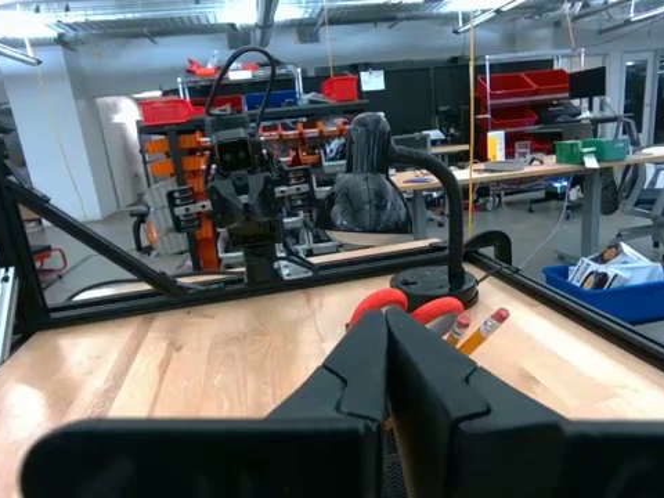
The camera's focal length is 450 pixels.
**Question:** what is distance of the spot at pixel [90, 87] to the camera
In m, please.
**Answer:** 4.841

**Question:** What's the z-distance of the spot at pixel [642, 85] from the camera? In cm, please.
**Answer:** 482.5

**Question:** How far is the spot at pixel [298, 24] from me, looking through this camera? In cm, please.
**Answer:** 471.3

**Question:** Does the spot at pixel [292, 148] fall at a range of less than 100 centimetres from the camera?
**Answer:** no

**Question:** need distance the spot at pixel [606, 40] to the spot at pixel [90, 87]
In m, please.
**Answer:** 5.607

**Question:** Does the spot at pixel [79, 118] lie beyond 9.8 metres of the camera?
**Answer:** no

